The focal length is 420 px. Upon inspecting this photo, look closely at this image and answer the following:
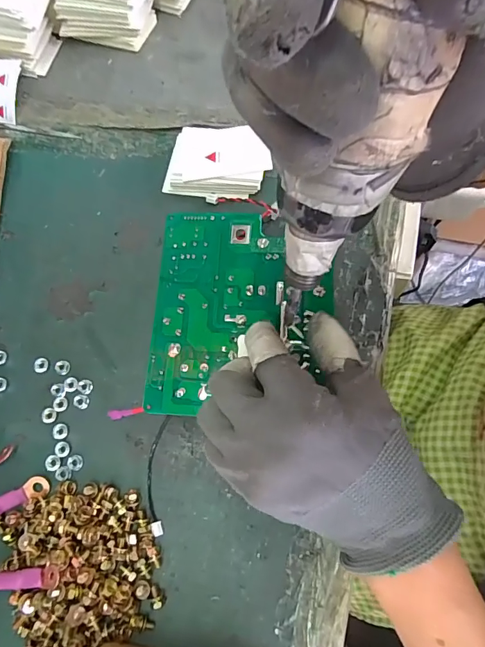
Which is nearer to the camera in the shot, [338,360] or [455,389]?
[338,360]

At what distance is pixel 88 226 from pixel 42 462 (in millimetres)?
216

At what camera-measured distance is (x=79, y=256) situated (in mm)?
380

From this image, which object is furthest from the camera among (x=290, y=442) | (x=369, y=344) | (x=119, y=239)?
(x=119, y=239)

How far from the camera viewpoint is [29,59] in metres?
0.444

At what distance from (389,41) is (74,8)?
0.472 meters

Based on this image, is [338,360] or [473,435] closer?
[338,360]

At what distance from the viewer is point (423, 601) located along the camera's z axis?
198 millimetres

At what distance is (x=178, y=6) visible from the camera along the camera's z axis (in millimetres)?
476

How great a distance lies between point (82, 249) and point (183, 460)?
0.702ft

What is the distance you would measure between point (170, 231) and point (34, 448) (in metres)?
0.202

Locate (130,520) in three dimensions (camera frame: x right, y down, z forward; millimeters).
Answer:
(-83, 147, 294)

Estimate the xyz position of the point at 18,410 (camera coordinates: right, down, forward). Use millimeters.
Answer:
(-186, 73, 328)

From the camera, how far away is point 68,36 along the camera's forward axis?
45.9 centimetres

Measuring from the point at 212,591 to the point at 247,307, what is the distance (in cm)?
20.4

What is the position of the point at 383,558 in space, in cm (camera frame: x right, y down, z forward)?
(6.5, 11.2, 19.6)

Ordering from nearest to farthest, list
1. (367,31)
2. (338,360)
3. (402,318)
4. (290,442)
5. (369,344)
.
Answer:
(367,31) < (290,442) < (338,360) < (369,344) < (402,318)

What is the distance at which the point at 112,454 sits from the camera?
31.9 cm

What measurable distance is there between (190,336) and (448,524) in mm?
177

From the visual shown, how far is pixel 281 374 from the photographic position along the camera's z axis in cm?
20.1

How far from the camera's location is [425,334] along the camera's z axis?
18.36 inches

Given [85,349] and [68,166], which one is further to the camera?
[68,166]

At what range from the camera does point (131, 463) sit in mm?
317
